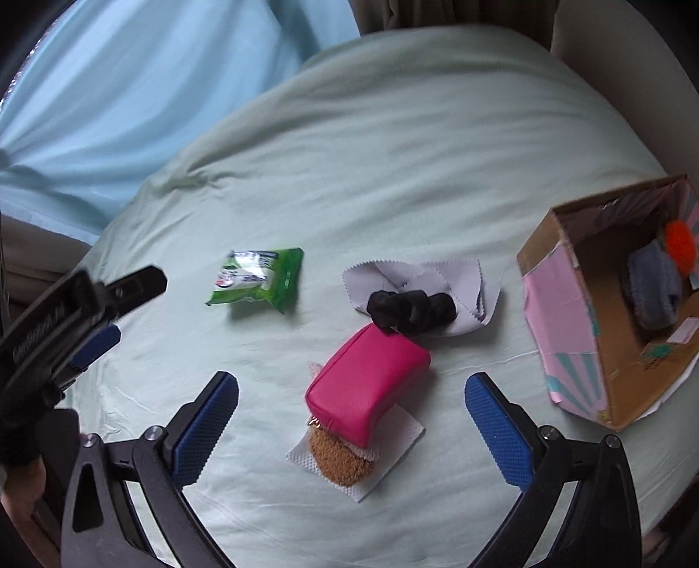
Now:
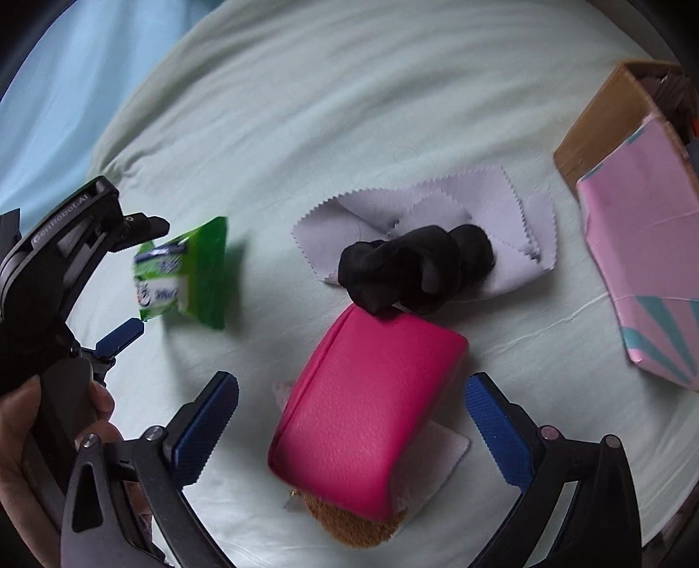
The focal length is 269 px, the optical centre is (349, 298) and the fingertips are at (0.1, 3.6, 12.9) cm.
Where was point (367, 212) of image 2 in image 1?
[390, 274]
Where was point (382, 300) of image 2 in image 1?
[388, 322]
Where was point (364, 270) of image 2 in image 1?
[382, 305]
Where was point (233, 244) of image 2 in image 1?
[303, 269]
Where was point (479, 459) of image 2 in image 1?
[429, 445]
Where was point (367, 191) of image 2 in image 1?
[393, 262]
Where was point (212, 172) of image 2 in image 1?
[293, 216]
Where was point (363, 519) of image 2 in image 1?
[347, 453]
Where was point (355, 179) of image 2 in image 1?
[387, 251]
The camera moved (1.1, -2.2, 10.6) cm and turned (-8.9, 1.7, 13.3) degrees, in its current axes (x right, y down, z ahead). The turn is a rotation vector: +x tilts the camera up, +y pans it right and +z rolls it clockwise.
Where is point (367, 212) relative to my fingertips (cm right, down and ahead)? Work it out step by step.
Match in image 1: (390, 274)
Lens distortion: too large to triangulate
Depth ≈ 14.7 cm
Right of the camera ≈ 1.0 cm
Down from the camera ≈ -4.9 cm
From the fingertips = (right, down, depth) - fingertips = (1.0, -4.9, 14.7) - (0.1, 3.6, 12.9) = (0.9, -8.5, 1.8) cm
If I closed now, would that point be between the fingertips? no
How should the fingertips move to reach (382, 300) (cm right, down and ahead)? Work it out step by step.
Match in image 1: (388, 322)
Lens distortion: small
Without the rotation = (388, 322) rotated by (8.9, -1.7, -13.3) degrees = (380, 272)
Disparity in y = 272 - 300 = -28 px
Pixels from centre = 272 - 298 = -26 px
Depth = (focal length · move down - pixels from centre · move ahead) / disparity = (269 · (-2.2) - (-26) · 10.6) / (-28) = (-591.8 - (-275.6)) / (-28) = -316.2 / (-28) = 11.3 cm
Right of the camera = (x - centre x) · depth / focal length = (382 - 349) · 11.3 / 269 = 1.4 cm
Down from the camera = (y - centre y) · depth / focal length = (300 - 298) · 11.3 / 269 = 0.1 cm
From the fingertips = (right, down, depth) - fingertips = (1.4, 0.1, 11.3) - (0.1, 3.6, 12.9) = (1.3, -3.5, -1.6) cm
If I closed now, would that point be between the fingertips? no
